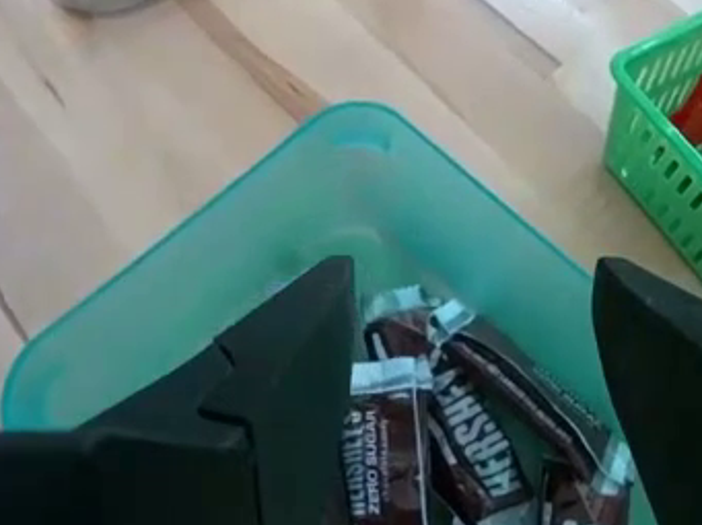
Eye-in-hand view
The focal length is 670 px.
### does the teal bin at (147, 332) fall within 6 centimeters of gripper tips
Answer yes or no.
no

